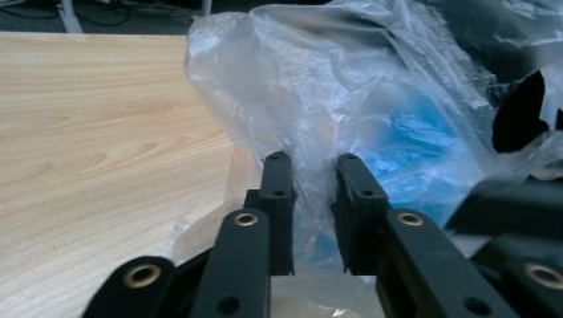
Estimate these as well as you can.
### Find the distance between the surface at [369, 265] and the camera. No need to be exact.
3 in

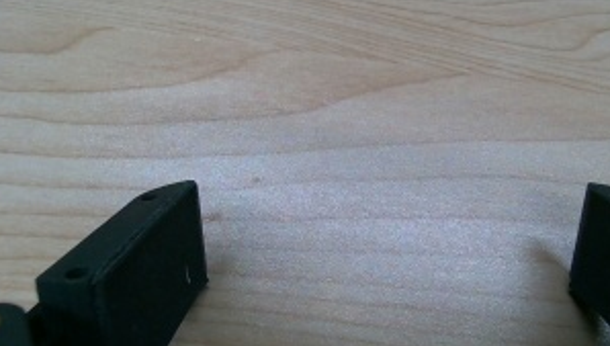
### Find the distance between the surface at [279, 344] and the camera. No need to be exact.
4 in

